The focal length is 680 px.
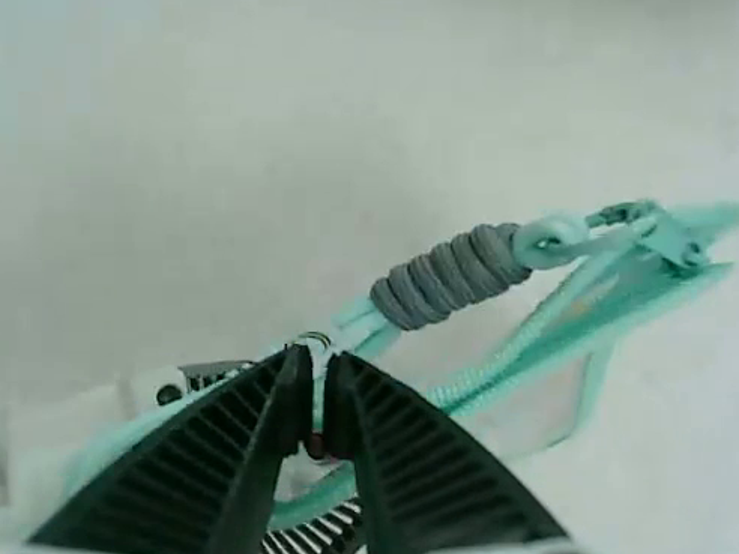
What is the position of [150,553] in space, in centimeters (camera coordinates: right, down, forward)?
(-2.7, 3.4, 8.3)

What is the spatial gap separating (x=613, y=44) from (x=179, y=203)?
27.5 centimetres

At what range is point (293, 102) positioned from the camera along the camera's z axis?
1.308ft

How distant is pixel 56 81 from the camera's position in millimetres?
400

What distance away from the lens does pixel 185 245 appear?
0.372 meters

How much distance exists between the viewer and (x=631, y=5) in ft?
1.376

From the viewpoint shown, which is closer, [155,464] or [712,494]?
[155,464]

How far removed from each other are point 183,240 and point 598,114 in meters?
0.250

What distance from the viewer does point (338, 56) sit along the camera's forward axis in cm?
40.8

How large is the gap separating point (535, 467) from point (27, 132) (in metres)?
0.338

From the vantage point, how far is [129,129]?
0.391 metres

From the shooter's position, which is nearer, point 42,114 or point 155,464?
point 155,464

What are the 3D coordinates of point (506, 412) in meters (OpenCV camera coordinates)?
(0.070, 0.069, 0.352)

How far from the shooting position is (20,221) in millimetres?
373

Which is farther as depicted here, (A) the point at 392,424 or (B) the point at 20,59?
(B) the point at 20,59

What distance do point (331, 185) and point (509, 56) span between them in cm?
13.6

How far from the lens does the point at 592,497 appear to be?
34.4cm

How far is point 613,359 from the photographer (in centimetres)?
36.1

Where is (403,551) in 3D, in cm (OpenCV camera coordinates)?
(0.4, 3.4, 8.5)

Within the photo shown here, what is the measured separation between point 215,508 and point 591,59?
1.273 feet

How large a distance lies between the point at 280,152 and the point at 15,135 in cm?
15.5
